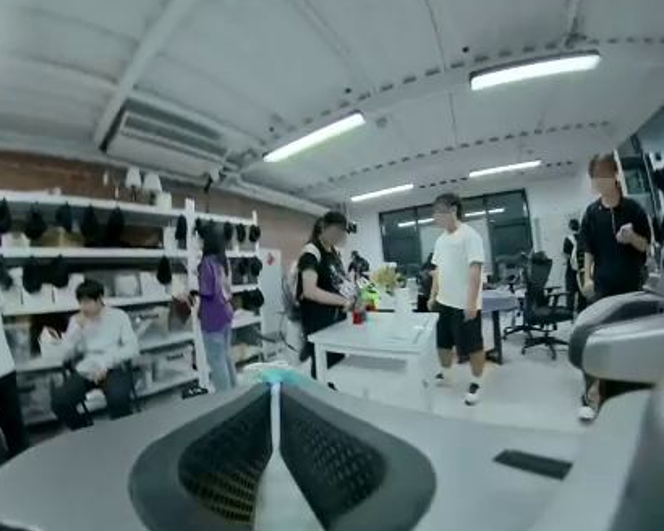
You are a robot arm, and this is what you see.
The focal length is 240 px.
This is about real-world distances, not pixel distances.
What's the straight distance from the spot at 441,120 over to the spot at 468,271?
224.6 centimetres
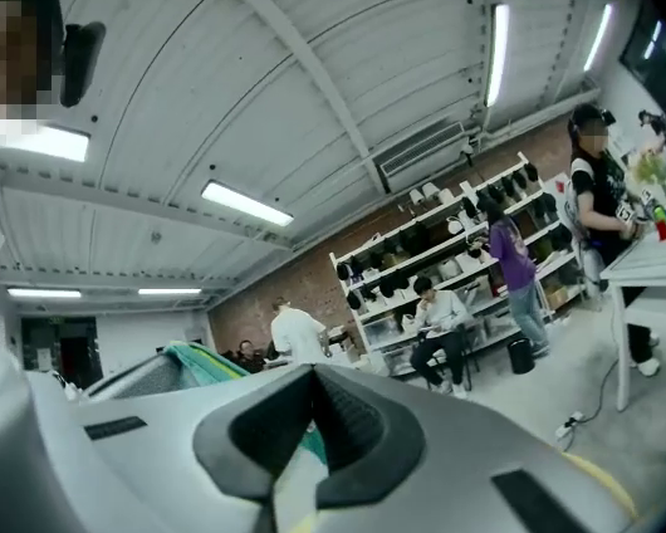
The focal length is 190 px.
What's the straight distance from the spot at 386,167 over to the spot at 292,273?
259.5 centimetres
